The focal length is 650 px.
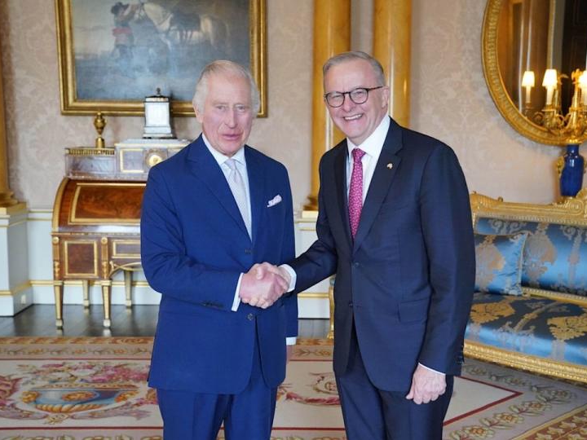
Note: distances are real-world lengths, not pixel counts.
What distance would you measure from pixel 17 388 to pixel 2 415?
436mm

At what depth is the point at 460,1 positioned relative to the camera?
5521 millimetres

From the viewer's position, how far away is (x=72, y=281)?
5473mm

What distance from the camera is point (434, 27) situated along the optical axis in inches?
220

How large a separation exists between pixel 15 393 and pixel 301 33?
364cm

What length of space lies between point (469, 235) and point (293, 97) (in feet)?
13.5

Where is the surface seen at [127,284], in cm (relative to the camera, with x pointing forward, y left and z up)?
(590, 148, -58)

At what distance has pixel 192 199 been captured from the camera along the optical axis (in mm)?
1884

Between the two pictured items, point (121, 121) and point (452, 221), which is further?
point (121, 121)

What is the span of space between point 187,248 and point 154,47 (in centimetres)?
421

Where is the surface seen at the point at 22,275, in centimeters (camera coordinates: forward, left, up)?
(587, 241, -50)

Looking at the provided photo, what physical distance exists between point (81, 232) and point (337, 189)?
3.62 meters

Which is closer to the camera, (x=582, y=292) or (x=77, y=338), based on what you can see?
(x=582, y=292)

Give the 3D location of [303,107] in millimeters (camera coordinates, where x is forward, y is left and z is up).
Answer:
(5796, -91, 1000)

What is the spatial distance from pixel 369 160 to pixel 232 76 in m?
0.48

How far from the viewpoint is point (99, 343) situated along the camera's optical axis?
4.75m

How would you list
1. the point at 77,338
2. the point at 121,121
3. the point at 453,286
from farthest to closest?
the point at 121,121, the point at 77,338, the point at 453,286

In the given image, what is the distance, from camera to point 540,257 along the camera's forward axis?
13.6ft

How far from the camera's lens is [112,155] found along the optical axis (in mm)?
5433

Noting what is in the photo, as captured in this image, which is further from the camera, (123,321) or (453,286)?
(123,321)

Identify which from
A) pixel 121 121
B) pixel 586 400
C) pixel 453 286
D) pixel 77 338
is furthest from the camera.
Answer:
pixel 121 121

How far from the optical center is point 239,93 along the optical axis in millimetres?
1855

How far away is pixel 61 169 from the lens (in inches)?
235
